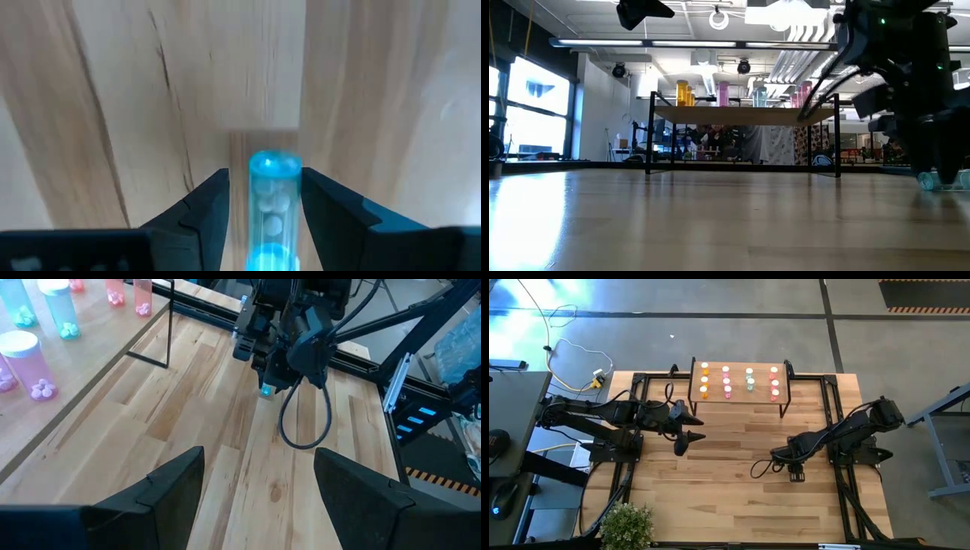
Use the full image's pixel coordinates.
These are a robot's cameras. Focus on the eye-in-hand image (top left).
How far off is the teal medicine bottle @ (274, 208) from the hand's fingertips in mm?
Around 16 mm.
